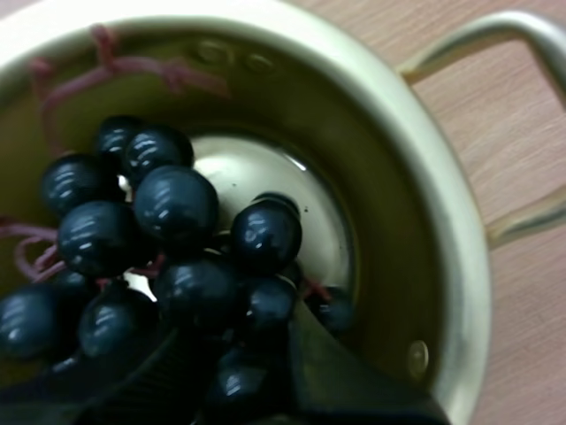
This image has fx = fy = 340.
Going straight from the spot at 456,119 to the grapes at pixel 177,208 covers 5.2in.
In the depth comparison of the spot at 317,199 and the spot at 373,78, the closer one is the spot at 373,78.
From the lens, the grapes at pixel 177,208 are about 3.6in away.
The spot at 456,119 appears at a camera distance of 6.1in.
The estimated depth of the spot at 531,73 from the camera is 6.1in.
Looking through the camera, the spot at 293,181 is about 6.0in away.
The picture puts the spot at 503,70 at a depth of 6.1in.
